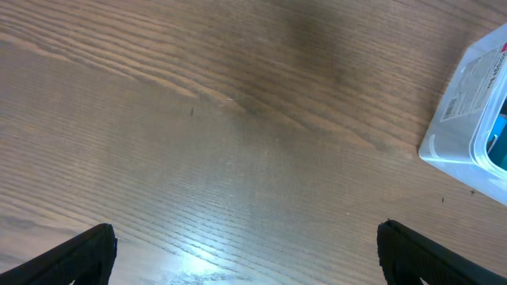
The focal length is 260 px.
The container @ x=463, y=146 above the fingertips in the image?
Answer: Yes.
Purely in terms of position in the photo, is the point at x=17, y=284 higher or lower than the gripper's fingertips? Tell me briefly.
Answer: In the photo, the point at x=17, y=284 appears lower than the gripper's fingertips.
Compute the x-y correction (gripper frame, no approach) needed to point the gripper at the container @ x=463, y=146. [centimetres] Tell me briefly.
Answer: It's 19.4 cm to the right and 3.4 cm down.
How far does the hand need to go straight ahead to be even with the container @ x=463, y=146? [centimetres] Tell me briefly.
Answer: 14.0 cm forward.
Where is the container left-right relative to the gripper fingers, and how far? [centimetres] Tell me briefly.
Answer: Just about 19.4 cm to the right.
